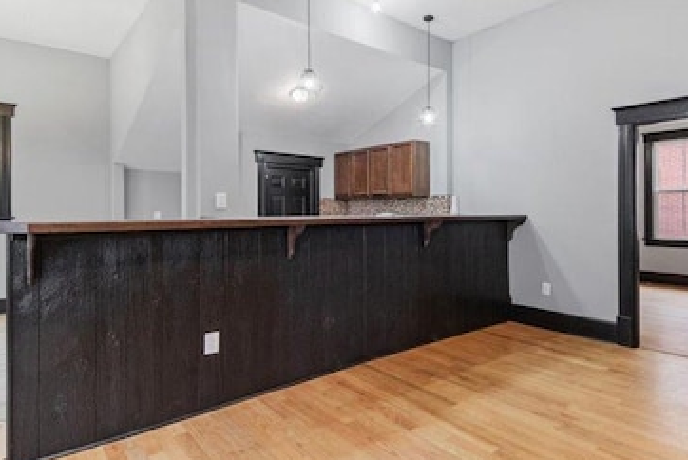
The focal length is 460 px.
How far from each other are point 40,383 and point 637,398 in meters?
3.30

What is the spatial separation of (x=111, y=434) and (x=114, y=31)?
448 cm

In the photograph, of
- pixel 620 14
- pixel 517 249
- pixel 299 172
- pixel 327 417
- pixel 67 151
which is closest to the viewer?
pixel 327 417

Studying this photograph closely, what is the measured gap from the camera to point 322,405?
9.35 ft

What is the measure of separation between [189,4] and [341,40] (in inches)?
65.5

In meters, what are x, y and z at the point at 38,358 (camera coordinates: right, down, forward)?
(-1.40, 0.57, 2.27)

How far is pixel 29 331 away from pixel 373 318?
2190 mm

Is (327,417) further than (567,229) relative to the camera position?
No

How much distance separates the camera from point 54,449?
2347 millimetres

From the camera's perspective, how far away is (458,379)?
3.23 m

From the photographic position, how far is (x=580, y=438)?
7.82 ft

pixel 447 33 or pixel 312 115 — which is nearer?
pixel 447 33

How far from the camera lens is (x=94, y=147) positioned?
606cm

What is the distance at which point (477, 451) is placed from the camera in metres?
2.29

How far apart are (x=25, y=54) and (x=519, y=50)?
5.71m

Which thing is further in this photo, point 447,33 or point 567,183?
point 447,33

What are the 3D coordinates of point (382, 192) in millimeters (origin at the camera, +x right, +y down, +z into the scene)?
(568, -549, 6352)

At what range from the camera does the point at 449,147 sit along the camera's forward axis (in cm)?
549

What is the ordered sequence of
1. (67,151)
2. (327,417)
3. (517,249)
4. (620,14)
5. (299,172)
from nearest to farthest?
(327,417) < (620,14) < (517,249) < (67,151) < (299,172)

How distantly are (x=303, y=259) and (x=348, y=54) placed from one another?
2.78 m

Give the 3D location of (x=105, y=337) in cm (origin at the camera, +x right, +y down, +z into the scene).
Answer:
(-118, 52, 243)

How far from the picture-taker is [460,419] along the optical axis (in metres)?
2.63

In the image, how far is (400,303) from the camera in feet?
12.6
